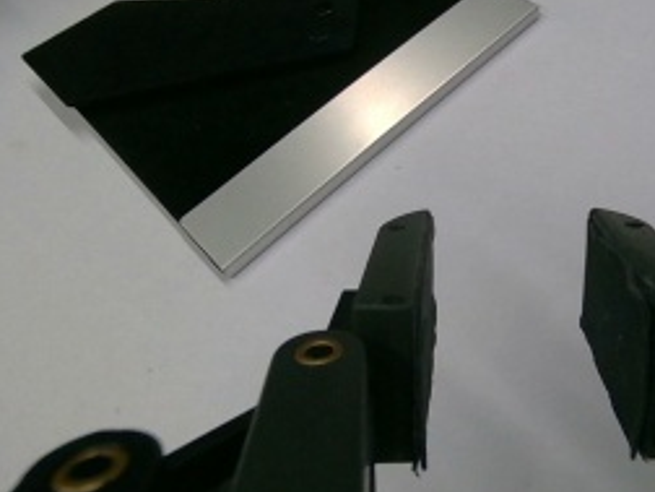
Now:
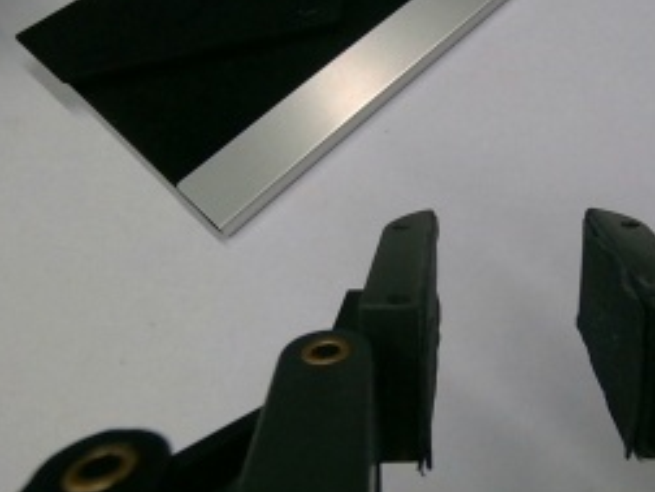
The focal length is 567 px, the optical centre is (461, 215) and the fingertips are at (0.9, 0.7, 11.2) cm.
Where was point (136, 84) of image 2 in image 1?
[143, 110]
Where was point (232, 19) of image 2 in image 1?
[242, 44]
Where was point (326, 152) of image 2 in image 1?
[334, 189]
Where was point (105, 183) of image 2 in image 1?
[107, 214]
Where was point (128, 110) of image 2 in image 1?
[133, 138]
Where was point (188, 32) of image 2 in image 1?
[196, 56]
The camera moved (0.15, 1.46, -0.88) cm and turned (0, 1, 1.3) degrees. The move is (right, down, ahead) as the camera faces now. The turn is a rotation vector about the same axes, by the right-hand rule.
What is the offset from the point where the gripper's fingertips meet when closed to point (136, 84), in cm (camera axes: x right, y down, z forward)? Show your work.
Same point in image 1: (143, 110)
Lens distortion: small
Corrected for the turn = (143, 110) rotated by (0, -1, -1.3) degrees = (128, 116)
Shift in y = 116 - 84 = 32 px
Pixels from centre = 116 - 215 = -99 px
Depth = (focal length * move down - pixels from centre * move ahead) / shift = (567 * 1.46 - (-99) * (-0.88)) / 32 = (827.82 - 87.12) / 32 = 740.7 / 32 = 23.1 cm
Right of the camera = (x - centre x) * depth / focal length = (136 - 461) * 23.1 / 567 = -13.2 cm
Down from the camera = (y - centre y) * depth / focal length = (84 - 215) * 23.1 / 567 = -5.3 cm
Offset = (right, down, depth) - fingertips = (-13.2, -5.3, 23.1) - (0.9, 0.7, 11.2) = (-14.1, -6.0, 11.9) cm
Would the fingertips close on that exact spot? no
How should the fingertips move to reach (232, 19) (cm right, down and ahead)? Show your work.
Same point in image 1: (242, 44)
Lens distortion: small
Corrected for the turn = (242, 44) rotated by (0, -1, -1.3) degrees = (227, 48)
Shift in y = 48 - 19 = 29 px
Pixels from centre = 48 - 215 = -167 px
Depth = (focal length * move down - pixels from centre * move ahead) / shift = (567 * 1.46 - (-167) * (-0.88)) / 29 = (827.82 - 146.96) / 29 = 680.86 / 29 = 23.5 cm
Right of the camera = (x - centre x) * depth / focal length = (232 - 461) * 23.5 / 567 = -9.5 cm
Down from the camera = (y - centre y) * depth / focal length = (19 - 215) * 23.5 / 567 = -8.1 cm
Offset = (right, down, depth) - fingertips = (-9.5, -8.1, 23.5) - (0.9, 0.7, 11.2) = (-10.4, -8.8, 12.3) cm
Would the fingertips close on that exact spot? no
